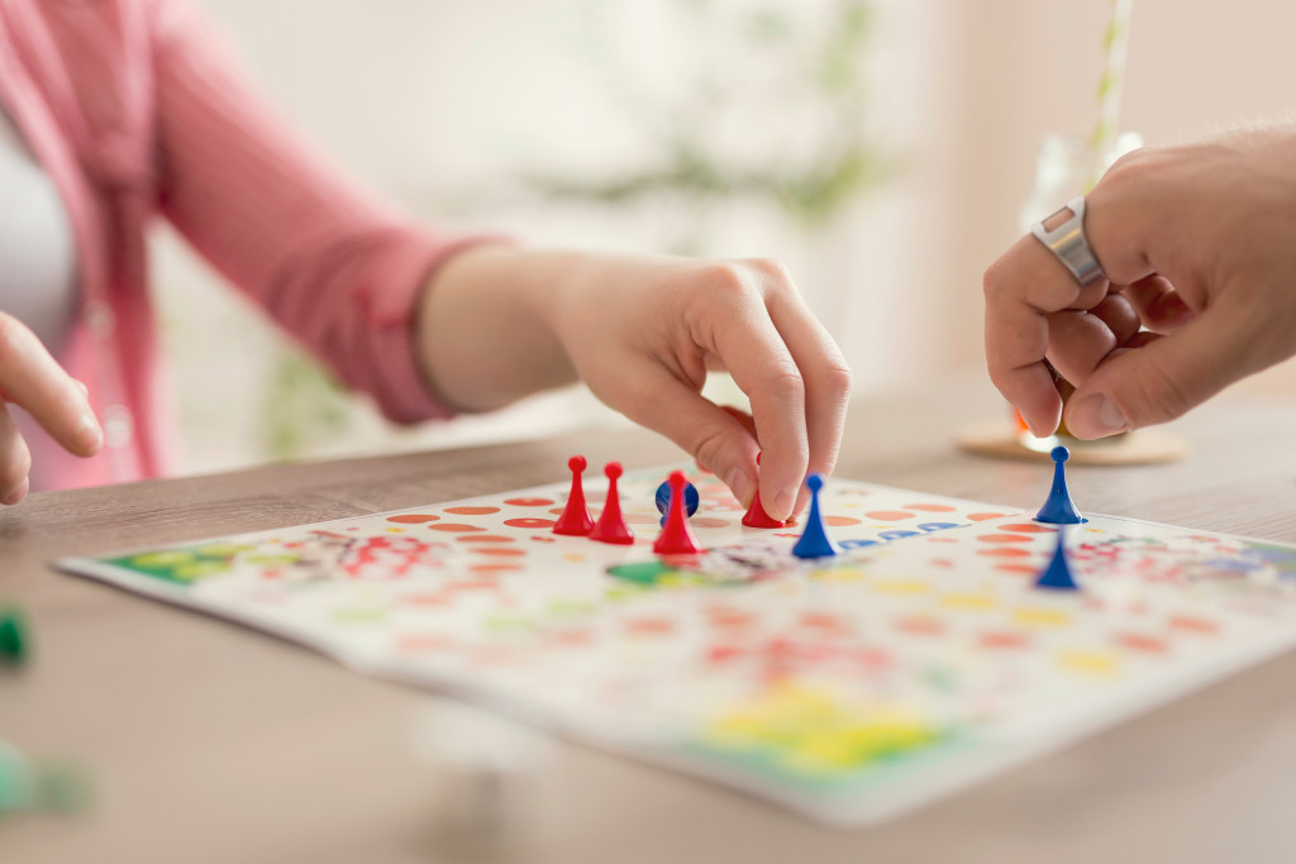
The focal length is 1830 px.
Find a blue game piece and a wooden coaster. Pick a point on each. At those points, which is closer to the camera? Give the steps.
Blue game piece: pixel (815, 528), depth ≈ 53.0 cm
Wooden coaster: pixel (1080, 448), depth ≈ 73.4 cm
Compare the depths: 53.0 < 73.4
Closer to the camera: blue game piece
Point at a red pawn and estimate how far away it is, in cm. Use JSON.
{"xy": [677, 524], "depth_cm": 53.9}
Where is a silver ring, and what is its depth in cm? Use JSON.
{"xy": [1071, 244], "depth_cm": 55.5}
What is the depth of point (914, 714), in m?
0.412
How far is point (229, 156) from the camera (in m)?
0.897
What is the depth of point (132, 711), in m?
0.426
